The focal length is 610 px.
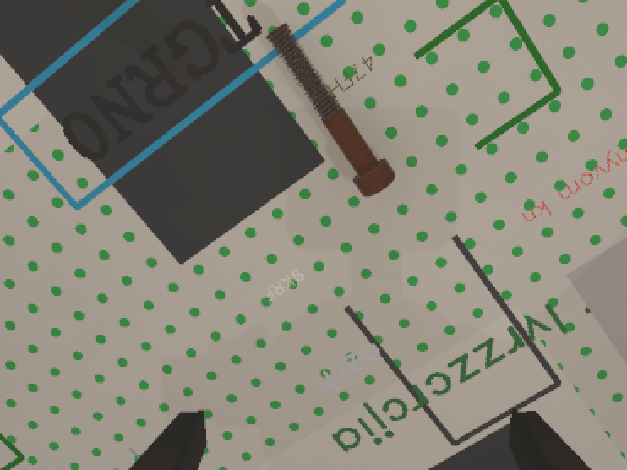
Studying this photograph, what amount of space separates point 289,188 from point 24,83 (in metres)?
0.088

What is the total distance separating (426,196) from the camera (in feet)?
0.648

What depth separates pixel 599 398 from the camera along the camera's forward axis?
0.216 meters

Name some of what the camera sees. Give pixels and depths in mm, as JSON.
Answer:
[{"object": "bolt", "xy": [333, 117], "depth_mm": 182}]

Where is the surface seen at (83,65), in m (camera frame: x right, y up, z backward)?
(-0.071, 0.052, -0.193)

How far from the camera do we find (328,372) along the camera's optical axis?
221 millimetres

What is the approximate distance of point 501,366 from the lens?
8.45 inches

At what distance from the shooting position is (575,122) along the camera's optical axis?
7.33 inches

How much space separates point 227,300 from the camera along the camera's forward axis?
214mm

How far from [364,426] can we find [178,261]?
0.297ft

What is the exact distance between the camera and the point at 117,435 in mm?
236

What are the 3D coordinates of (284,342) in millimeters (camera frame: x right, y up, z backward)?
(-10, -38, -218)

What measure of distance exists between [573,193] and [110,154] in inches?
5.89

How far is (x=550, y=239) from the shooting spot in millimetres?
199
